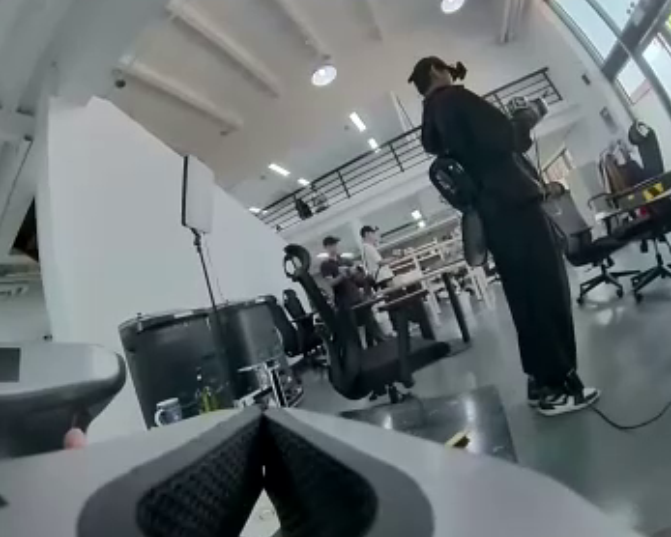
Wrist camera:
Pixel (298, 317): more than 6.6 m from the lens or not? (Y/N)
N
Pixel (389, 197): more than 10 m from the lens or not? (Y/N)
N
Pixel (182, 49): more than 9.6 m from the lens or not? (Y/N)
N
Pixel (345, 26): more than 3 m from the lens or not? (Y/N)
Y
